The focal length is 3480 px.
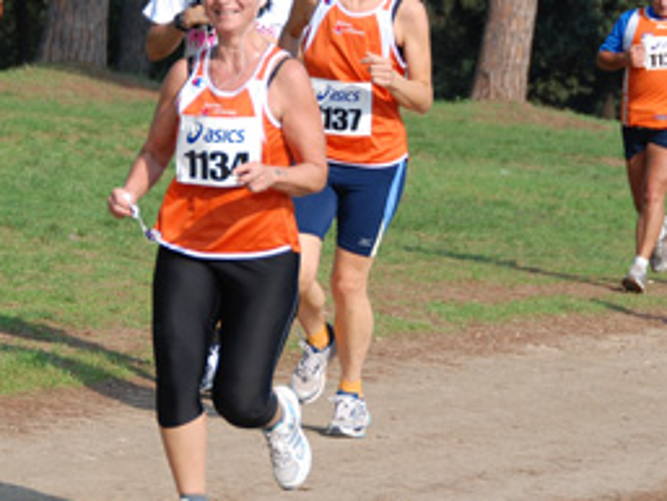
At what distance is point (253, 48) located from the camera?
11511mm

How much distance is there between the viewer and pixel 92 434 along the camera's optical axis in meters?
15.1

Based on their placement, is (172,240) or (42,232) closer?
(172,240)

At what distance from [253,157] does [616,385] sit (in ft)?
24.6

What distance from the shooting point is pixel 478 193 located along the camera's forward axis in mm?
35751

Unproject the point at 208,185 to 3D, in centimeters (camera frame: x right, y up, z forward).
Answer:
(-41, 21, 1141)

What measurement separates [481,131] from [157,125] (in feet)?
121

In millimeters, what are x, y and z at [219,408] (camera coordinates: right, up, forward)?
(-383, -532, 11674)

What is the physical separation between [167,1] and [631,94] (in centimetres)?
1148

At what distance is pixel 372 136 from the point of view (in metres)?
15.8

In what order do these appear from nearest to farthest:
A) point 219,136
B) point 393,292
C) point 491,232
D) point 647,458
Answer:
point 219,136 < point 647,458 < point 393,292 < point 491,232

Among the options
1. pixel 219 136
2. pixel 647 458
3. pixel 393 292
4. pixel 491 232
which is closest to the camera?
pixel 219 136

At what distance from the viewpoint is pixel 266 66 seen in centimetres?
1146

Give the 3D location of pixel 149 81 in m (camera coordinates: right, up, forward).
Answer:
(-2.52, 2.31, 47.62)

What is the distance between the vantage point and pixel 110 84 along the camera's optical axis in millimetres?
45573

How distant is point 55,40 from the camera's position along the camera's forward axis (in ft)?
158

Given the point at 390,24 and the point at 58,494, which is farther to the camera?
the point at 390,24

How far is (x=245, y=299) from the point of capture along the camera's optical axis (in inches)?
452

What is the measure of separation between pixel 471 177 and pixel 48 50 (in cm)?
1185

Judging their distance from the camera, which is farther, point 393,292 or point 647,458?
point 393,292

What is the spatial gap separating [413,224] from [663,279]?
3.71m

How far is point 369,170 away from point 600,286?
10476 mm

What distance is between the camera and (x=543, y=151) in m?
45.0
